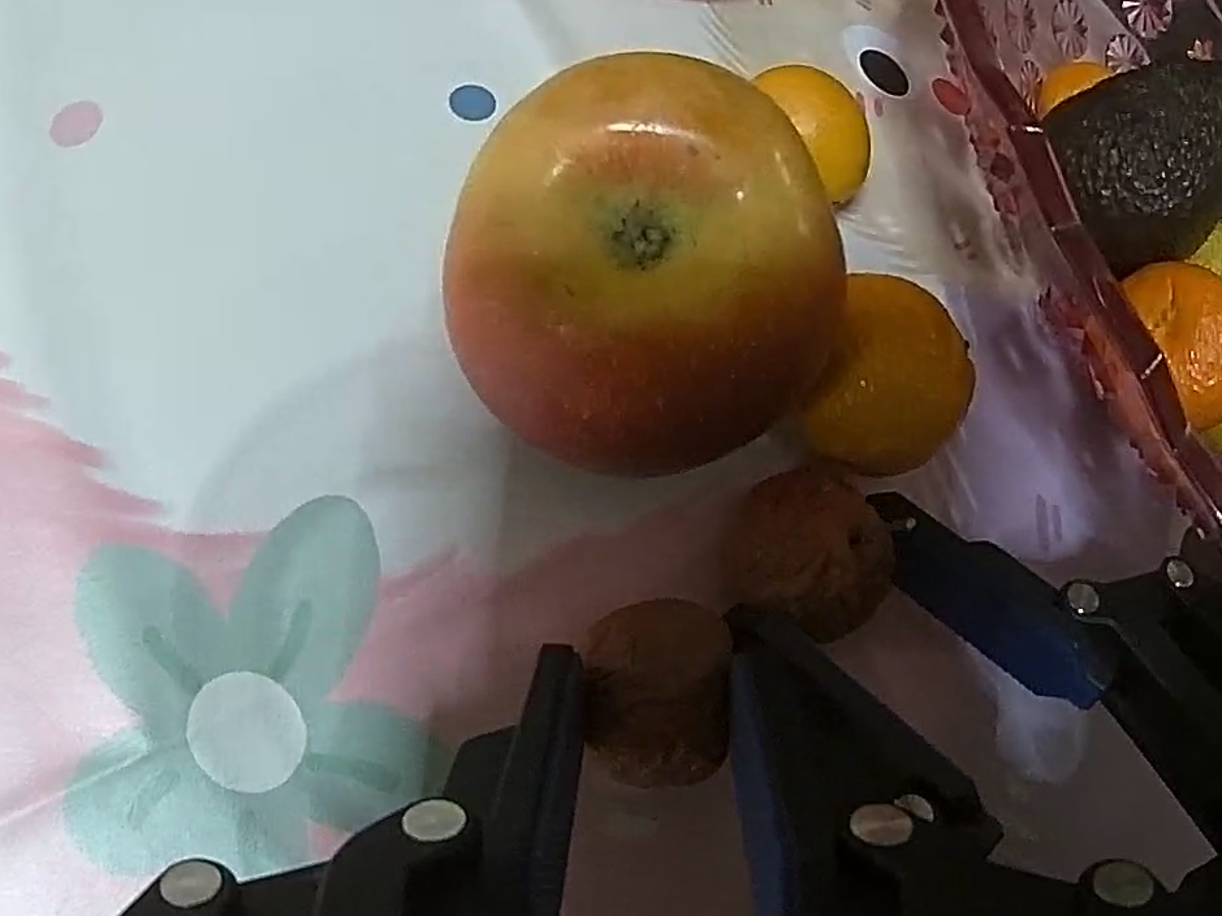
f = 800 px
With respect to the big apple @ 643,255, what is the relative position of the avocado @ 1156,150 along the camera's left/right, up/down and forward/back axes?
right: 131 millimetres, then up: 52 millimetres, then forward: 54 millimetres
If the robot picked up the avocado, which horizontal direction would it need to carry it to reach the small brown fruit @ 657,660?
left
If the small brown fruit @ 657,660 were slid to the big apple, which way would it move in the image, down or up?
up
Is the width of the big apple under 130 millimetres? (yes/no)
yes
